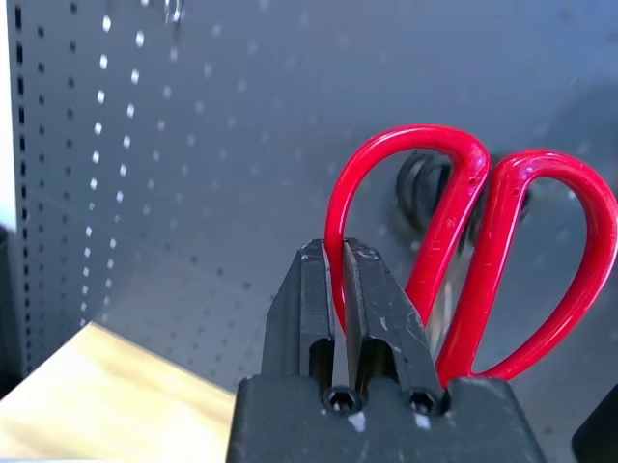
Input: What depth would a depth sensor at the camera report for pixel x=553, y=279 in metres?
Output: 0.245 m
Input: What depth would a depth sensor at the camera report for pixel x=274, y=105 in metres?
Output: 0.239 m
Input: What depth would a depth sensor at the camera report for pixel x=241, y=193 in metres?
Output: 0.272 m
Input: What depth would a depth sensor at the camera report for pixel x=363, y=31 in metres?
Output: 0.208 m
